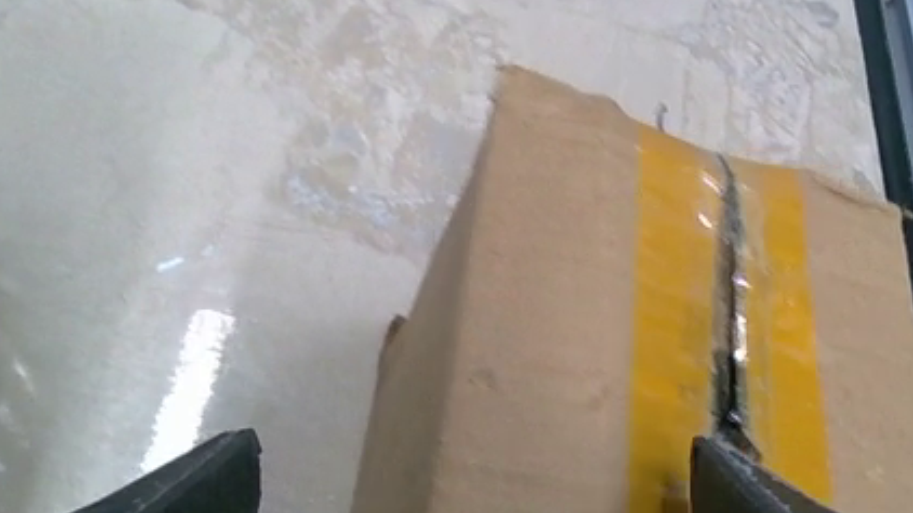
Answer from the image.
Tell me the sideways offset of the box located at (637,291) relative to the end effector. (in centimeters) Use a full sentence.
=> Relative to the jaws, the side-to-side position of the box located at (637,291) is 3.2 cm to the right.
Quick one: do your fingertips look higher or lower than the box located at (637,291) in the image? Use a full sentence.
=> The fingertips are lower in the image.
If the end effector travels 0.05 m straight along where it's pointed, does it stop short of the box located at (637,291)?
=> no
